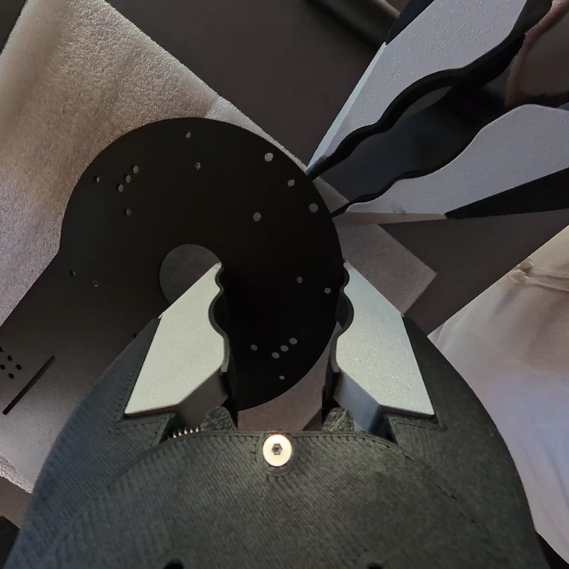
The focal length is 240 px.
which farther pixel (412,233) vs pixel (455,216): pixel (412,233)
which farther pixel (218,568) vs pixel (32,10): pixel (32,10)
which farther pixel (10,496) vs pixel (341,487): pixel (10,496)
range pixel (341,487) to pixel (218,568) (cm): 2.3
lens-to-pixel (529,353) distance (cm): 17.4
